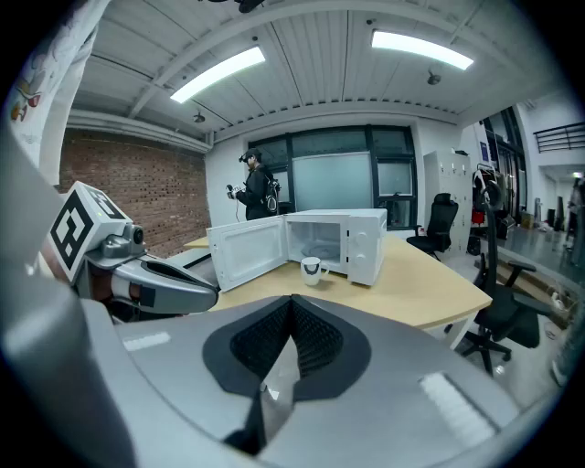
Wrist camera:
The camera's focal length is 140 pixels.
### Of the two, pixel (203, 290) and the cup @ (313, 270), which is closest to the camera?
Should be pixel (203, 290).

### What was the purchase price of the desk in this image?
The price of the desk cannot be determined from the photo.

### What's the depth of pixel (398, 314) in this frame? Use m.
The depth is 0.30 m.

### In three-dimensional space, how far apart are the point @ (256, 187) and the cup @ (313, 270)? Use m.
~1.17 m

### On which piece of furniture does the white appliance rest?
On the wooden table.

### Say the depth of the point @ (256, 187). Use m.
Approximately 1.38 m.

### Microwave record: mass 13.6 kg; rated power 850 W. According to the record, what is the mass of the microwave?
The recorded mass of the microwave is 13.6 kg.

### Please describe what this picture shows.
A wide-angle view over a gripper shows a room with a light wooden table bearing an open white appliance and a mug, black office chairs to the right, and a person in dark clothing standing near the windows.

